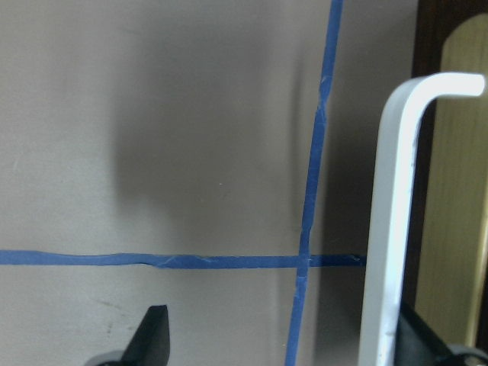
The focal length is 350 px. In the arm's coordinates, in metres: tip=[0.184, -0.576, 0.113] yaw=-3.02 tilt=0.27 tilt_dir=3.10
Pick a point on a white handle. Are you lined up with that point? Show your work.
White handle: pixel (406, 106)
Going straight down, the gripper lands at: (221, 236)
Offset right in the picture ≈ 0.057 m
Offset up in the picture ≈ 0.091 m
Picture right, in the arm's axes = (cos(yaw), sin(yaw)) = (cos(-3.02), sin(-3.02)) = (-0.993, -0.121)
Picture up, in the arm's axes = (-sin(yaw), cos(yaw)) = (0.121, -0.993)
Move = offset right * picture right + offset up * picture up = 0.057 * (-0.993, -0.121) + 0.091 * (0.121, -0.993) = (-0.046, -0.097) m
New position = tip + move = (0.184, -0.576) + (-0.046, -0.097) = (0.138, -0.673) m
Distance to move = sqrt((-0.046)^2 + (-0.097)^2) = 0.107 m
Lined up (within 0.02 m)? 0.107 >= 0.02, so no
